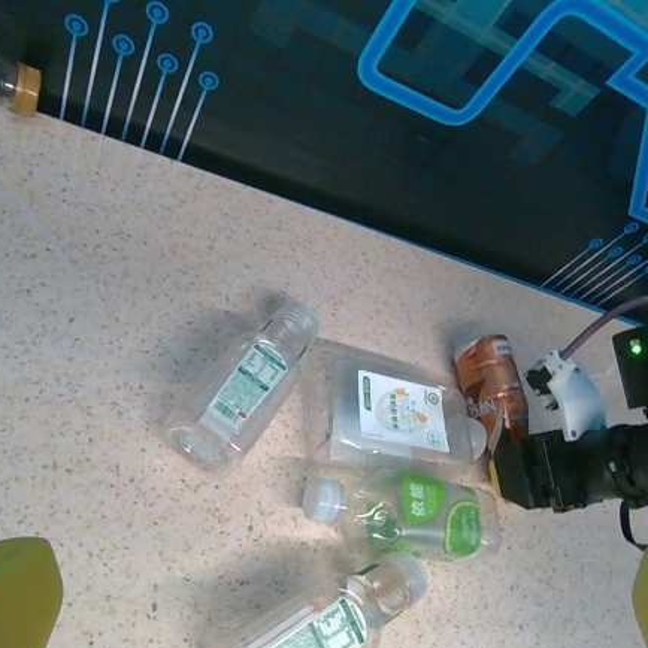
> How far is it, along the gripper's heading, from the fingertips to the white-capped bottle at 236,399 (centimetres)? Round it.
28 cm
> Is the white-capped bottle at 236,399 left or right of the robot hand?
Left
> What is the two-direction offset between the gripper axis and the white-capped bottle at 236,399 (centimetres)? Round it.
Left by 8 cm and down by 14 cm
